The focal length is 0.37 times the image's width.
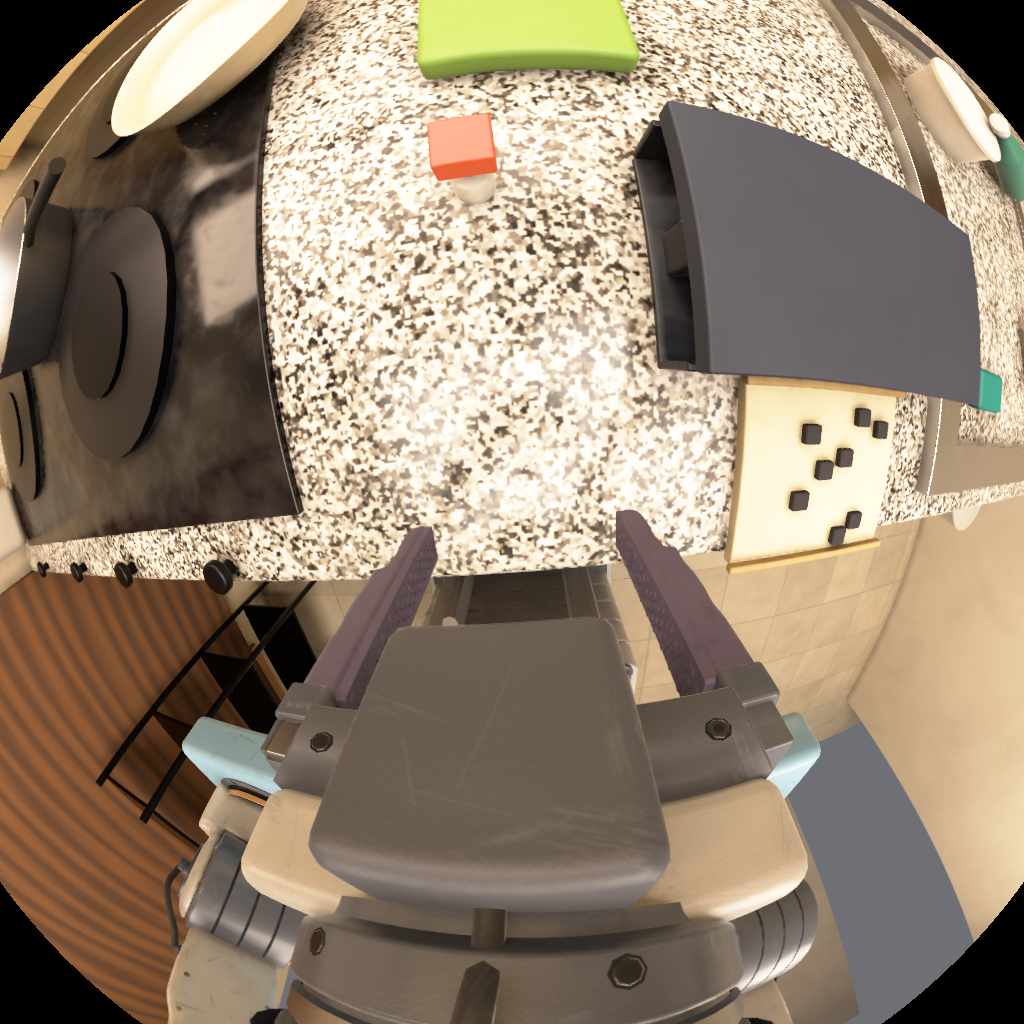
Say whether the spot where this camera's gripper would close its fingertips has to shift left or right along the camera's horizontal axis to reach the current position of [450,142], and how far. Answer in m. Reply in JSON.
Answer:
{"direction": "left", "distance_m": 0.037}

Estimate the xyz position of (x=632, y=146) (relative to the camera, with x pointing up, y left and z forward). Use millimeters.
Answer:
(257, -85, 170)

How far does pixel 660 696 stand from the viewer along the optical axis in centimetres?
161.4

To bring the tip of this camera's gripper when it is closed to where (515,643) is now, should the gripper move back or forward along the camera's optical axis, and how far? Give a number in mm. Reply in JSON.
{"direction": "back", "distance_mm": 123}

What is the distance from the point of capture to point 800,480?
24.6 cm

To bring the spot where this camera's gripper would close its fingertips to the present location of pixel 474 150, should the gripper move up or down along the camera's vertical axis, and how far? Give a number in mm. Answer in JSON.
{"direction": "up", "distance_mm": 193}

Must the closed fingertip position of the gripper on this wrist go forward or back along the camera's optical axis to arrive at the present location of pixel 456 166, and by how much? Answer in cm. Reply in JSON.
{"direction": "back", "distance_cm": 3.1}

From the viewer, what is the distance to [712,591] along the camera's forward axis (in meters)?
1.374

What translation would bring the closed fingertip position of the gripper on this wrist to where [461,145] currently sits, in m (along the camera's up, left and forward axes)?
(0.197, 0.031, -0.040)

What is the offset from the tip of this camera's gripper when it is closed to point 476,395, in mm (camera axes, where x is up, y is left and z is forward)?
(88, 29, 78)

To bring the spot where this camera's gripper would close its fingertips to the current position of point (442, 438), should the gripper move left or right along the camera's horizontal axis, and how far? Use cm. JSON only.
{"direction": "left", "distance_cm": 5.4}

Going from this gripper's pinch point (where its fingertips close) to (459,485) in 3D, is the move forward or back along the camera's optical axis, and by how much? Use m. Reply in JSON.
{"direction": "forward", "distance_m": 0.102}

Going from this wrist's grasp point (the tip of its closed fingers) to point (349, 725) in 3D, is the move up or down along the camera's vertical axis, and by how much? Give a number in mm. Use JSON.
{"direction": "down", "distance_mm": 28}

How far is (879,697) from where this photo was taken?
4.578ft

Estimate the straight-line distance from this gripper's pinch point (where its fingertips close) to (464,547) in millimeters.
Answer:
129

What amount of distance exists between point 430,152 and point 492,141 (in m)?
0.032

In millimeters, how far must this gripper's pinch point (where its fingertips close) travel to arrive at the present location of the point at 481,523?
117

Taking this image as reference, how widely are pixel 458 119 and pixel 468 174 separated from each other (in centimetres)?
3.5

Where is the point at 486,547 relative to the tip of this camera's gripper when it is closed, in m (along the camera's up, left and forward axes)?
(-0.017, 0.025, 0.121)

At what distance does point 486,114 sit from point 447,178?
4.4 cm
